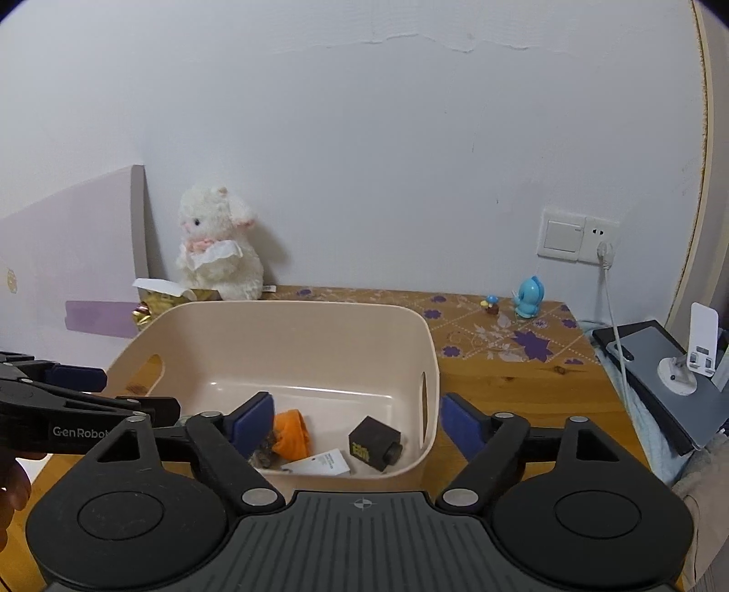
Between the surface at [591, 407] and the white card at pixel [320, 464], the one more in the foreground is the white card at pixel [320, 464].
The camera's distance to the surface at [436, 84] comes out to 0.440 m.
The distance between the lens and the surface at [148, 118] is 0.506 m.
